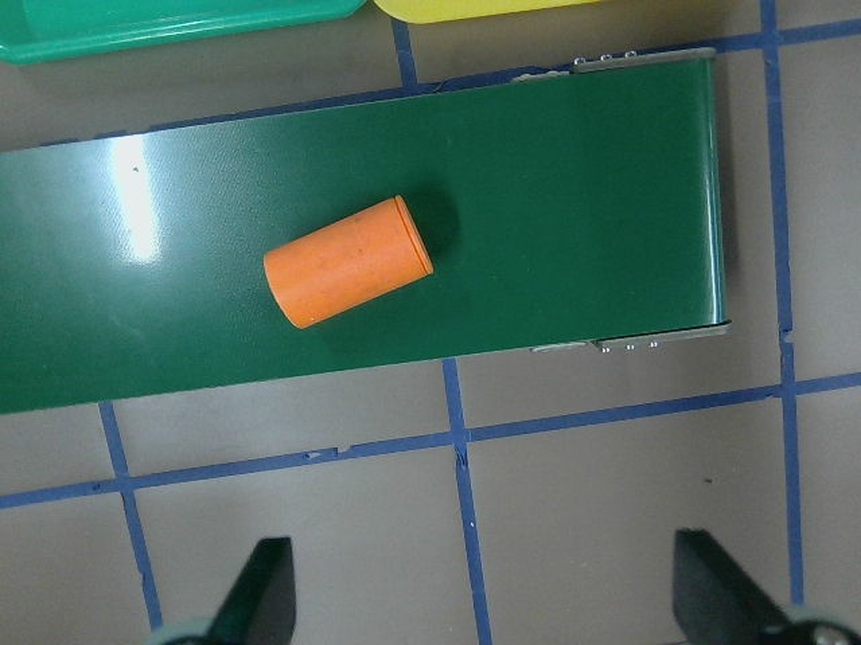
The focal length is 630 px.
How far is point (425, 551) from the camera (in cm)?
46.5
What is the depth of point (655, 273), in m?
0.361
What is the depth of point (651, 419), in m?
0.450
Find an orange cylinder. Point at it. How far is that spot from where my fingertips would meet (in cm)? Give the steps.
Where the fingertips would meet: at (479, 547), depth ≈ 16.0 cm
Orange cylinder: at (369, 254), depth ≈ 33.0 cm
Forward = object depth − fingertip depth = 33.0 − 16.0 = 17.0 cm
Right of the fingertips ≈ -4.5 cm
Down from the fingertips ≈ -9.3 cm
Straight-line distance = √(forward² + right² + down²) = √(17.0² + (-4.5)² + (-9.3)²) = 19.9 cm
